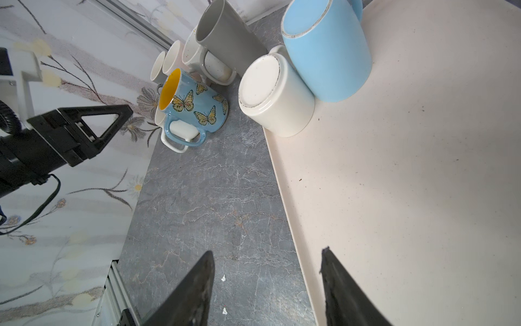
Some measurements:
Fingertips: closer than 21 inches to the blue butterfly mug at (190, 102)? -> Yes
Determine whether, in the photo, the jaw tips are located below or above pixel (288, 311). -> Above
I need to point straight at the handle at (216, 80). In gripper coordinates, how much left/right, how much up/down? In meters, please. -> Left by 0.097 meters and up by 0.054 meters
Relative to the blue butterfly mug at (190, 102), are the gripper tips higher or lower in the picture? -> Lower
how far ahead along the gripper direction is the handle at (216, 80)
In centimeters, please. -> Roughly 31.7 centimeters
